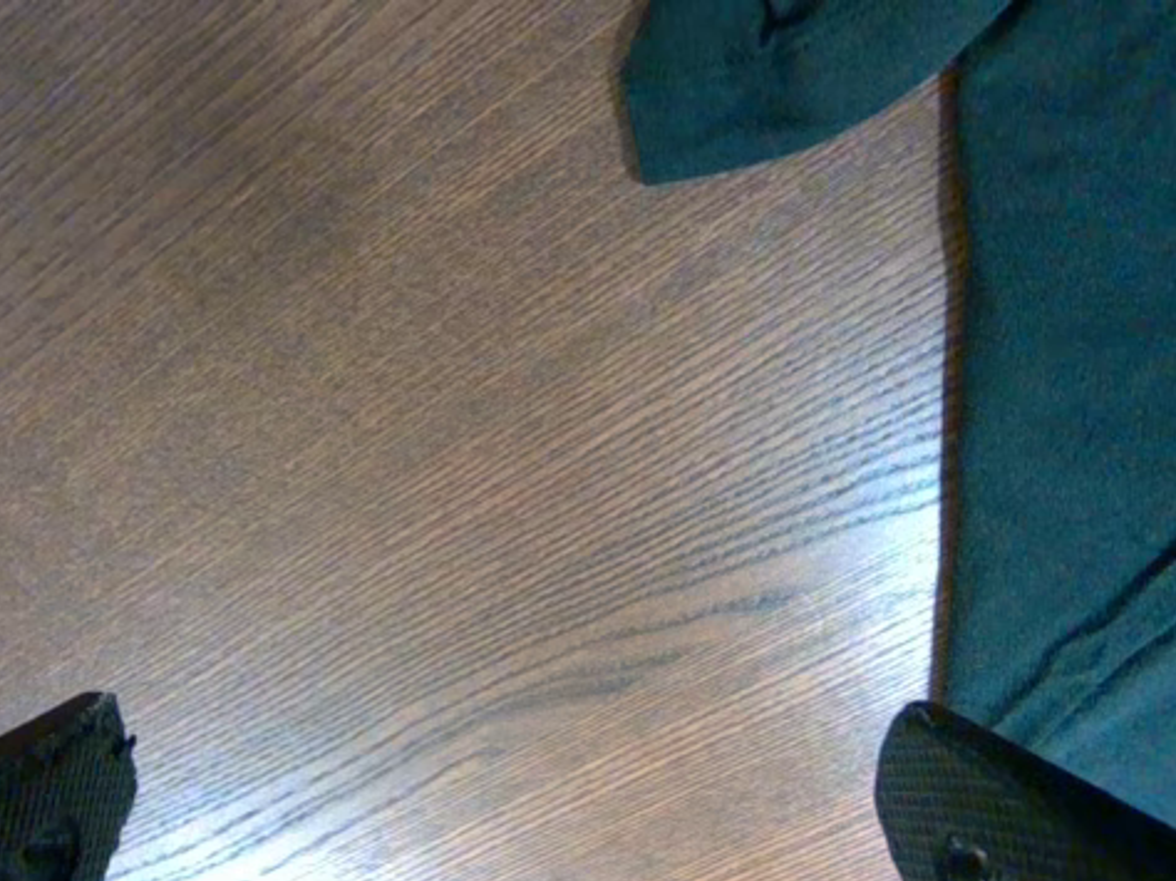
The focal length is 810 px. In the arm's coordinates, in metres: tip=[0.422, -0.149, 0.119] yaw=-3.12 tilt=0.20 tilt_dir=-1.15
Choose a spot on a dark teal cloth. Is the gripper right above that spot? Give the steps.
Dark teal cloth: at (1132, 447)
Spot straight below the gripper: (544, 462)
Offset right in the image ≈ 0.148 m
Offset up in the image ≈ 0.008 m
Image right, in the arm's axes = (cos(yaw), sin(yaw)) = (cos(-3.12), sin(-3.12)) = (-1.000, -0.022)
Image up, in the arm's axes = (-sin(yaw), cos(yaw)) = (0.022, -1.000)
Move = offset right × image right + offset up × image up = 0.148 × (-1.000, -0.022) + 0.008 × (0.022, -1.000) = (-0.148, -0.011) m
Target = tip + move = (0.422, -0.149) + (-0.148, -0.011) = (0.274, -0.160) m
Distance to move = √((-0.148)² + (-0.011)²) = 0.148 m
Lined up (within 0.02 m)? 0.148 ≥ 0.02, so no
